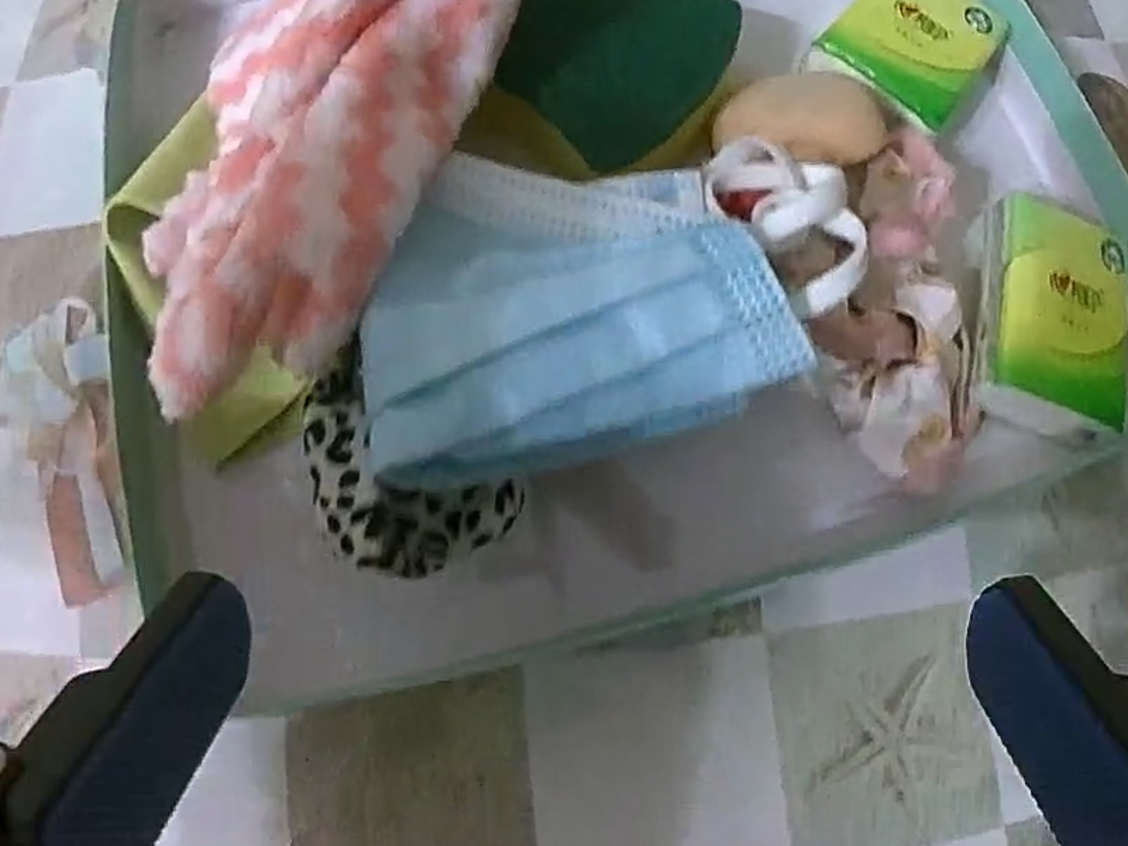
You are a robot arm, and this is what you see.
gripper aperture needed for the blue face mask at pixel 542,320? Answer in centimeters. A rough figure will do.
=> 8 centimeters
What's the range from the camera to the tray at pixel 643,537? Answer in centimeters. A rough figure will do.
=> 21 centimeters
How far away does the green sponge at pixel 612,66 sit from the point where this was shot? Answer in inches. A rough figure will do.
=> 9 inches
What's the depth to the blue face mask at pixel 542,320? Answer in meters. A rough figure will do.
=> 0.16 meters
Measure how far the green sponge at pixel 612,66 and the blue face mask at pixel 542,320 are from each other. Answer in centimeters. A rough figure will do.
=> 10 centimeters
